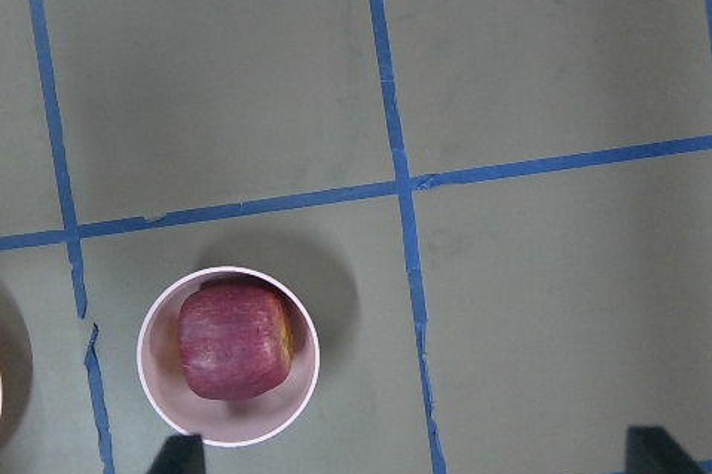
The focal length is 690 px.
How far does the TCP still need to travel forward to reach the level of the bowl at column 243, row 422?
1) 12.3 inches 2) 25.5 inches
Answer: 1) 12.3 inches
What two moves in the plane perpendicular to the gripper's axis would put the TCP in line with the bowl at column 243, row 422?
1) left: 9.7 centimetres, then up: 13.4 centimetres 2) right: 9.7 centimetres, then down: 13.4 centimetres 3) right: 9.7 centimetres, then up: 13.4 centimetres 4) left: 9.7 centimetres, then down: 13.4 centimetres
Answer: 4) left: 9.7 centimetres, then down: 13.4 centimetres
